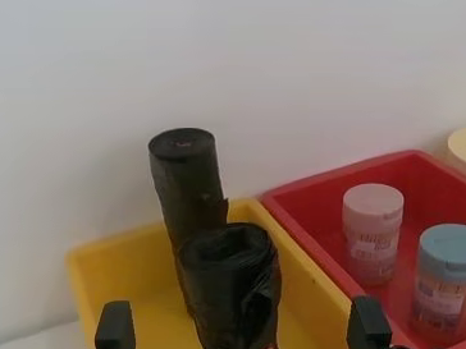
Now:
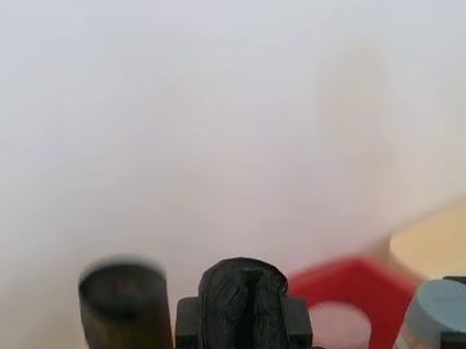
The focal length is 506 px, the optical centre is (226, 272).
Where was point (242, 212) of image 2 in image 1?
[295, 98]
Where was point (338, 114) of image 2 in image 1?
[390, 5]
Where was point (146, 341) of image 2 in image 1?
[194, 182]
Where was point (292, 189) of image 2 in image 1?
[344, 79]
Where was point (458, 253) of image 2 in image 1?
out of view
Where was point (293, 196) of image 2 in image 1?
[346, 85]
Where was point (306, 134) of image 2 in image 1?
[356, 25]
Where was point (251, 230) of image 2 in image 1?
[304, 115]
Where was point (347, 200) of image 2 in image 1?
[404, 91]
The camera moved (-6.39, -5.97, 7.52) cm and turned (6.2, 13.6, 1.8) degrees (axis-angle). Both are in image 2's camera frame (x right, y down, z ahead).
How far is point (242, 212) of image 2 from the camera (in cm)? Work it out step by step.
Match in image 1: (295, 98)
Lens distortion: small
Without the rotation = (295, 98) rotated by (-6.2, -13.6, -1.8) degrees = (169, 158)
Shift in x = 169 − 242 = -73 px
Pixels from centre = 169 − 226 = -57 px
Depth = (focal length × move right − pixels from centre × move ahead) / shift = (506 × (-6.39) − (-57) × 7.52) / (-73) = (-3233.34 − (-428.64)) / (-73) = -2804.7 / (-73) = 38.4 cm
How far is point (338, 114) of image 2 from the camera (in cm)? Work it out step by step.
Match in image 1: (390, 5)
Lens distortion: small
Without the rotation = (390, 5) rotated by (-6.2, -13.6, -1.8) degrees = (253, 79)
Shift in x = 253 − 338 = -85 px
Pixels from centre = 253 − 226 = 27 px
Depth = (focal length × move right − pixels from centre × move ahead) / shift = (506 × (-6.39) − 27 × 7.52) / (-85) = (-3233.34 − 203.04) / (-85) = -3436.38 / (-85) = 40.4 cm
